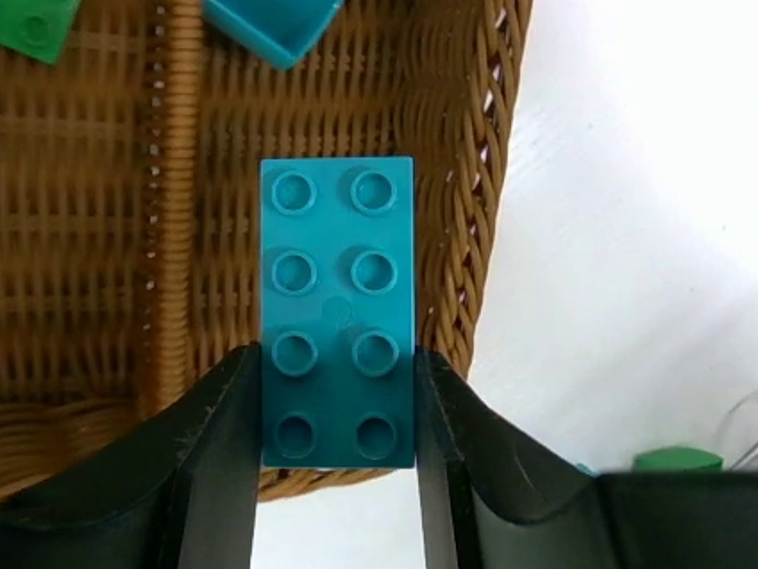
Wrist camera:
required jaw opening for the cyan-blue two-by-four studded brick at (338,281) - 3 centimeters
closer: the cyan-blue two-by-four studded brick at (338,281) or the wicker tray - The cyan-blue two-by-four studded brick
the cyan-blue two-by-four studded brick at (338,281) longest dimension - 6 centimeters
